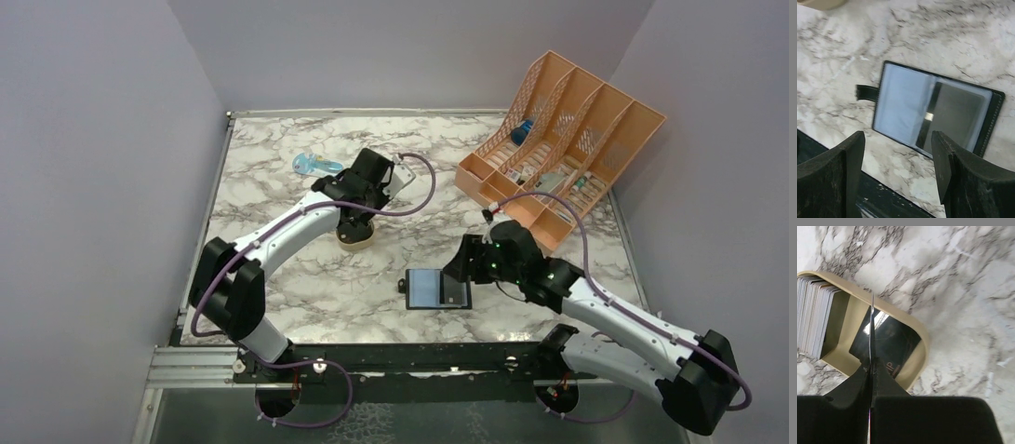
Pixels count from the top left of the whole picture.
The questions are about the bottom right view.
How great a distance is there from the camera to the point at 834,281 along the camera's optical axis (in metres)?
0.210

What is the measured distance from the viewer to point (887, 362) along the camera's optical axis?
26.2 centimetres

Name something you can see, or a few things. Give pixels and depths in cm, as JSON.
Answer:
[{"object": "credit cards", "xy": [808, 314], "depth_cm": 21.6}, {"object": "gold tin", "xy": [917, 358], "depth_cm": 25.5}, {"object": "single card", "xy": [890, 339], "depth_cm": 25.0}]

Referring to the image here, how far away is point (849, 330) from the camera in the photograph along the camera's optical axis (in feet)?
0.874

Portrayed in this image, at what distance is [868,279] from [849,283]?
0.079 ft

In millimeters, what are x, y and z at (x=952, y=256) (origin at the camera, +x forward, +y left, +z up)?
(221, -50, 85)

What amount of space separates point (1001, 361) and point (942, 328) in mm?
78

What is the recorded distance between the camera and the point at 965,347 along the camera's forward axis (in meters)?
0.247

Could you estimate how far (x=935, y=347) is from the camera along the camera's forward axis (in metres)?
0.255

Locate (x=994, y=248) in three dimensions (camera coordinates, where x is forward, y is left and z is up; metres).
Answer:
(0.212, -0.089, 0.088)

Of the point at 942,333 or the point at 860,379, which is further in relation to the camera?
the point at 942,333

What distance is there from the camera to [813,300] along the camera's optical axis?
20.9cm

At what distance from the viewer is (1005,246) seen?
21.0cm

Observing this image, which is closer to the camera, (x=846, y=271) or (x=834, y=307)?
(x=834, y=307)

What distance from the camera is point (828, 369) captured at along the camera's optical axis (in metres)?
0.299

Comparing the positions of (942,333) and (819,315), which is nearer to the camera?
(819,315)

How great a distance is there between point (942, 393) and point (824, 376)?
0.184m

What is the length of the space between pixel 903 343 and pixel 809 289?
5.04 inches
